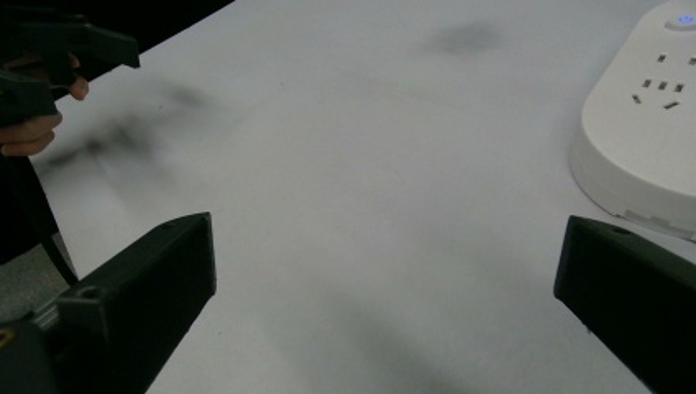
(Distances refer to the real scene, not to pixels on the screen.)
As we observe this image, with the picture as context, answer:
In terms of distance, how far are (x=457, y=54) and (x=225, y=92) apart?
226mm

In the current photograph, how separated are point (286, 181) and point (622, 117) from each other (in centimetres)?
19.7

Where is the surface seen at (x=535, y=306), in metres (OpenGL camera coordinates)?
(0.083, -0.049, -0.157)

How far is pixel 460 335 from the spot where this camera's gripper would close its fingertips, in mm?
82

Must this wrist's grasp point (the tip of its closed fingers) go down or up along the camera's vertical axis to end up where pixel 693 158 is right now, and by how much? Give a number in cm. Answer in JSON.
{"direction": "up", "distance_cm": 2.3}

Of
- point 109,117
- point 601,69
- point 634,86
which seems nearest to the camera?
point 634,86

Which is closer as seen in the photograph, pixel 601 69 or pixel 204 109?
pixel 601 69

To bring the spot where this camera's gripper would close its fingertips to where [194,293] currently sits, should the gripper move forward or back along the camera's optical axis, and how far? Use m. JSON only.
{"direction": "back", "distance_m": 0.031}

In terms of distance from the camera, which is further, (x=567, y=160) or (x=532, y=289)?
(x=567, y=160)

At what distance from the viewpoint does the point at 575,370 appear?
138 mm

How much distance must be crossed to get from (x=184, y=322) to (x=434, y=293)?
0.125m

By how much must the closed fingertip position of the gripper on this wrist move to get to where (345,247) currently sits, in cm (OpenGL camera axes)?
(-1.0, -2.2, -9.2)

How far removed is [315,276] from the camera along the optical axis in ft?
0.646

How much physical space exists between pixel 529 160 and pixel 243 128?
225 millimetres

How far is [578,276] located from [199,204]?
0.789 feet

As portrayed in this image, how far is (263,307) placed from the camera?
0.631 ft

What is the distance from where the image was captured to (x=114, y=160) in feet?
1.092

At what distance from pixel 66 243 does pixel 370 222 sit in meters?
0.235

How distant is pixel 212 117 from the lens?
1.106ft

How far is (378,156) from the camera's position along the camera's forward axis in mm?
244

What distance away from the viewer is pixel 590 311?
3.24 inches

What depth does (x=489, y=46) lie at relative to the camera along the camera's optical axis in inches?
11.61

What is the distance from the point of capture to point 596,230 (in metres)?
0.079

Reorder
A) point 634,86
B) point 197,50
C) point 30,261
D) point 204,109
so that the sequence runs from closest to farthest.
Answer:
point 634,86 < point 204,109 < point 197,50 < point 30,261

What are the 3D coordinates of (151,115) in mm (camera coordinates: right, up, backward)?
(-205, 85, -372)

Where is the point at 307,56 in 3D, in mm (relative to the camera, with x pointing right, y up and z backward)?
(-41, 144, -367)

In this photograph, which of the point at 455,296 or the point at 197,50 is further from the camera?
the point at 197,50
